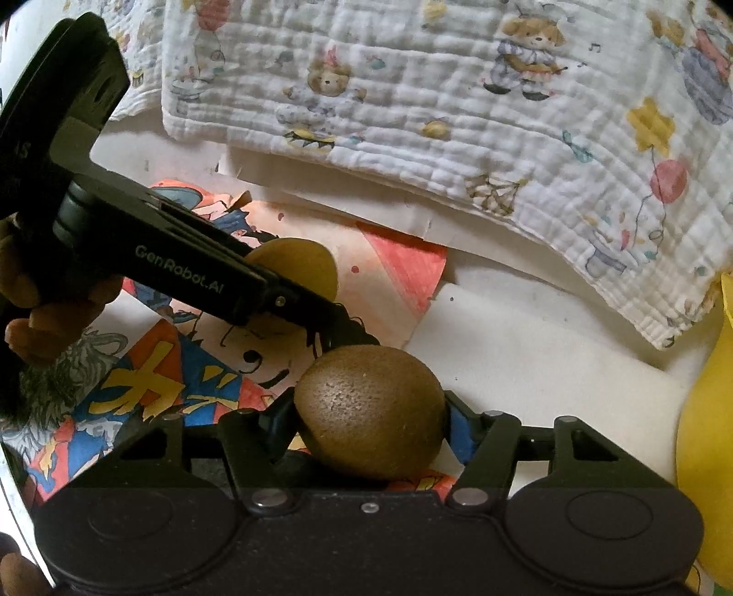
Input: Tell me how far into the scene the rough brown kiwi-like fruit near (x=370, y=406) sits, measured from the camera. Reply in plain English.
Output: Its depth is about 0.111 metres.
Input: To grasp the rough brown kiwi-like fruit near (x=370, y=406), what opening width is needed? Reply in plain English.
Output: 0.054 metres
